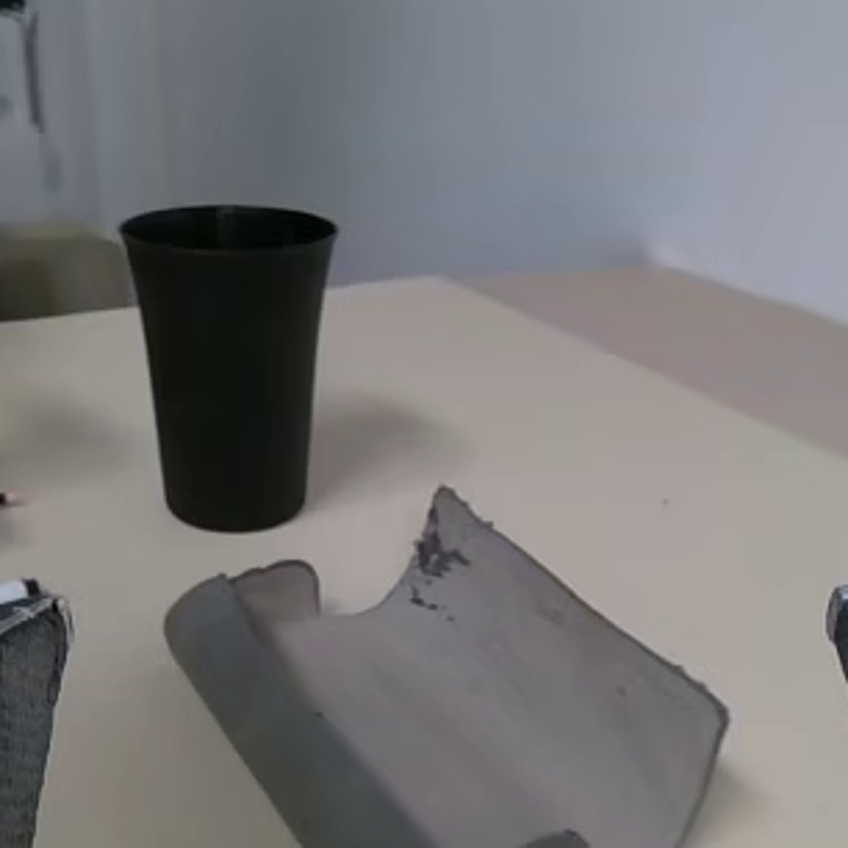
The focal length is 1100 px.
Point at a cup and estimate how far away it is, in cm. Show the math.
Location: (228, 436)
Edge pixels: (230, 206), (230, 530)
Size in the image = 530 - 206 = 324 px
True size ≈ 13.3 cm
Distance = focal length · true size / size in the image = 1100 · 13.3 / 324 = 45.2 cm
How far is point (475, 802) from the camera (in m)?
0.30
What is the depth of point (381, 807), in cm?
26.0
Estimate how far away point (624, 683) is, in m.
0.29
